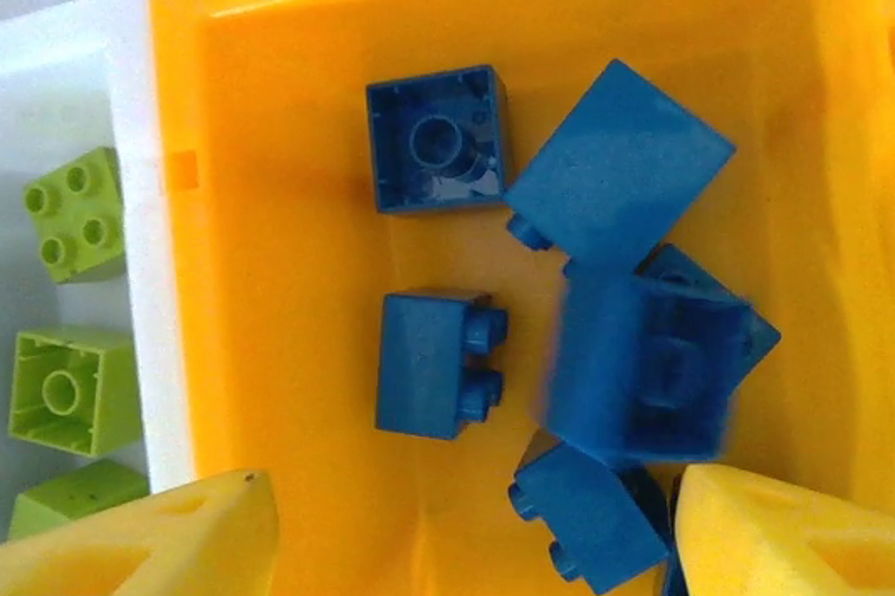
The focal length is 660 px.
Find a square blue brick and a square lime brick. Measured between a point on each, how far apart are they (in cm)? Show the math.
Square blue brick: pixel (435, 125), depth ≈ 15.8 cm
Square lime brick: pixel (74, 402), depth ≈ 18.9 cm
Offset in the image plane ≈ 12.9 cm
Depth offset = 18.9 - 15.8 = 3.1 cm
Total distance = sqrt(offset in the image plane^2 + depth offset^2) = sqrt(12.9^2 + 3.1^2) = 13.3 cm
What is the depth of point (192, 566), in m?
0.067
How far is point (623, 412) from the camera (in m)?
0.124
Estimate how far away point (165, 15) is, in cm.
11.3
